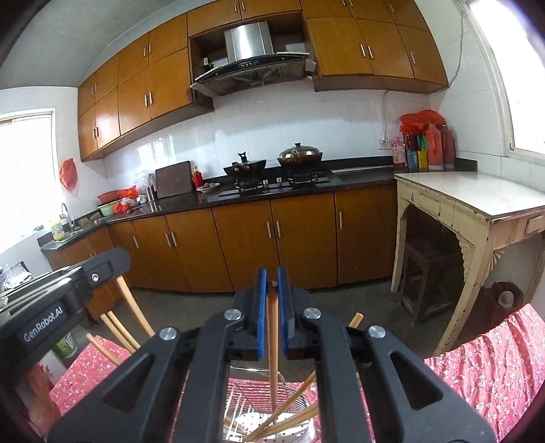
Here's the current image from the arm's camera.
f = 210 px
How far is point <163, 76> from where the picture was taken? Point <163, 76> sits about 46.6 inches away.
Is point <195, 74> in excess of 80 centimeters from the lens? Yes
